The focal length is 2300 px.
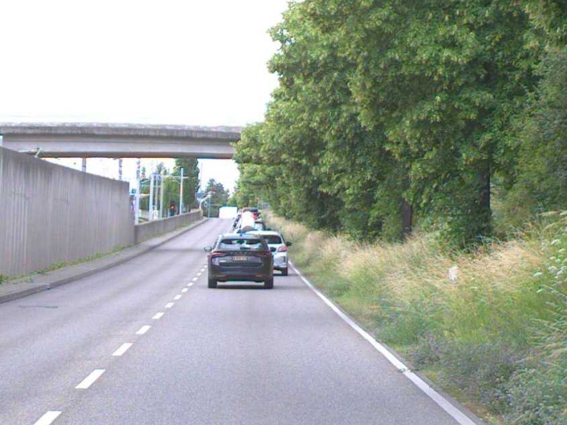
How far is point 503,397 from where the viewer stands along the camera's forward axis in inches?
803

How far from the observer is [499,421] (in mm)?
19218

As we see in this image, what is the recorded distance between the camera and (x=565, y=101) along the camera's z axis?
1373 inches

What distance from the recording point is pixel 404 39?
131 ft

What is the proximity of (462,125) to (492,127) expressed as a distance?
111 cm

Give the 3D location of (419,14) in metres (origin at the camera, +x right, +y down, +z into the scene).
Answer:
(2.35, -3.40, 39.88)

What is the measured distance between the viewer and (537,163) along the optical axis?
39029 mm

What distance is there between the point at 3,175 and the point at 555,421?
118 feet

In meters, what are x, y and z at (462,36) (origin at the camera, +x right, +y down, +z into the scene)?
(3.04, -2.96, 39.11)

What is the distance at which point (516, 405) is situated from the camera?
19801mm

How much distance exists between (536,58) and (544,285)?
12.7 meters

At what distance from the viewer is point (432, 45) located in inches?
1548

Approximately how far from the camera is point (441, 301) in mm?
32175

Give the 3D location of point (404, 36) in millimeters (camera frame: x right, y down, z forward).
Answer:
(2082, -3018, 39877)

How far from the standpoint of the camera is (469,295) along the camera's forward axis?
99.0ft
